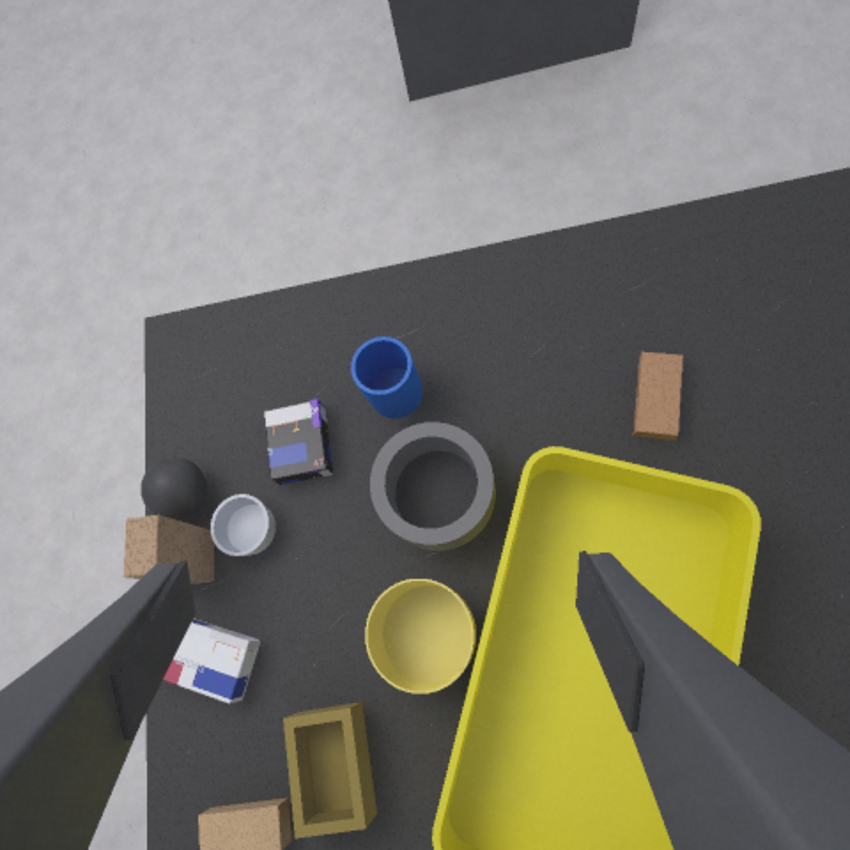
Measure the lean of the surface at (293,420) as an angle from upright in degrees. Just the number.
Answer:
90
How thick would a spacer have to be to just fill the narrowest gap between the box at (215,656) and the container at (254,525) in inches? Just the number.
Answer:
2.4
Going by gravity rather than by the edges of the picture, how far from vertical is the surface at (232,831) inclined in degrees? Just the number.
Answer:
90
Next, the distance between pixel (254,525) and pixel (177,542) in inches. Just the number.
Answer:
3.1
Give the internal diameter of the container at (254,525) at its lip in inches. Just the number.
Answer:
1.9
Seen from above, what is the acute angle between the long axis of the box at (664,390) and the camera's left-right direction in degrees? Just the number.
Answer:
81
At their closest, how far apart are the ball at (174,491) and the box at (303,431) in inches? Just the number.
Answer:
2.4
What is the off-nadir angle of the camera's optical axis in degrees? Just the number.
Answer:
19
